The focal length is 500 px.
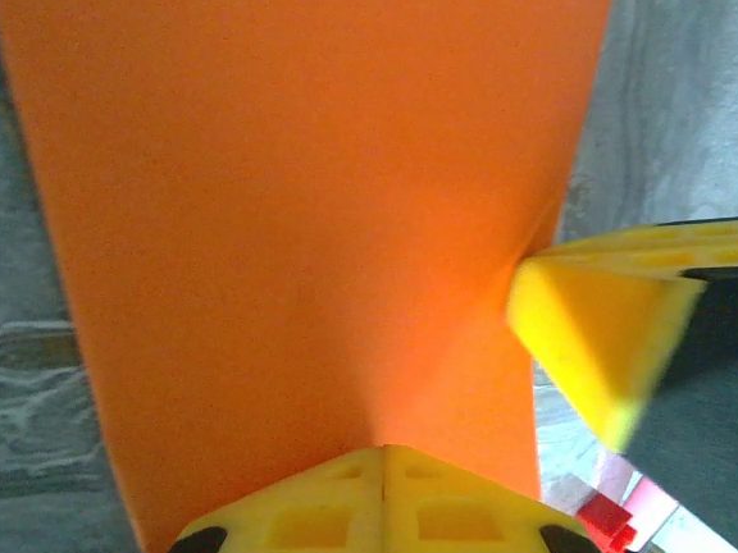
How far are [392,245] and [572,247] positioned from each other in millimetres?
51

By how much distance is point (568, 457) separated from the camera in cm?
19.9

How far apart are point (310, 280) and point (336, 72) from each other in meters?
0.03

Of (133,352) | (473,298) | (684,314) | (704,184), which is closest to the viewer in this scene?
(133,352)

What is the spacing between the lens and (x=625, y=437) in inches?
3.48

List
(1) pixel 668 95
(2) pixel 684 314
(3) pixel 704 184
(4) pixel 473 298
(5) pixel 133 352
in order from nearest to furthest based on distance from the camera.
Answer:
(5) pixel 133 352 < (2) pixel 684 314 < (4) pixel 473 298 < (1) pixel 668 95 < (3) pixel 704 184

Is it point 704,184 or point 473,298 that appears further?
point 704,184

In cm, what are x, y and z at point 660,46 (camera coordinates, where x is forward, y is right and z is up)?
(11.6, 6.8, 5.4)

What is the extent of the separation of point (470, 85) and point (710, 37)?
0.10m

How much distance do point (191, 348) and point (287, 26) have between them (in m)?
0.04

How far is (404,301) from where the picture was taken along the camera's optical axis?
0.09 metres

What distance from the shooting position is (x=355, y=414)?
0.295 ft

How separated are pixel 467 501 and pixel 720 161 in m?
0.18

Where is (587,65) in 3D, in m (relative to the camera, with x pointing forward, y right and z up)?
(0.099, 0.043, 0.041)

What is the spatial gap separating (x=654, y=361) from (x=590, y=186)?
52 mm

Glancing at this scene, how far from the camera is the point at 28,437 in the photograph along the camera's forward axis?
5.3 cm

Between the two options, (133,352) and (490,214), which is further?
(490,214)

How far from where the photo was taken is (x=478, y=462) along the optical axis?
0.448 feet

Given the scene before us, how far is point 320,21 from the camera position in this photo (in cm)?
5.8

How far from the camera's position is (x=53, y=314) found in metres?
0.05

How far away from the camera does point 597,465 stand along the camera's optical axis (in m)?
0.24

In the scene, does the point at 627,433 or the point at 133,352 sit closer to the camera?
the point at 133,352

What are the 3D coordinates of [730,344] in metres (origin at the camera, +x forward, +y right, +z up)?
(0.077, 0.056, -0.011)
